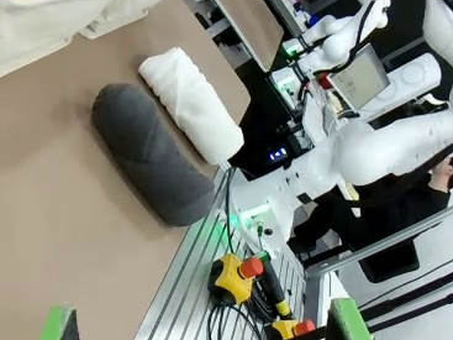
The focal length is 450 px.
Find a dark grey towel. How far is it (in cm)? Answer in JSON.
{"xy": [179, 194], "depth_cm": 56.9}
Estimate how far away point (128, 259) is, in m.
0.51
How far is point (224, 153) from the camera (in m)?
0.75
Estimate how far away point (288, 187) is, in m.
1.07
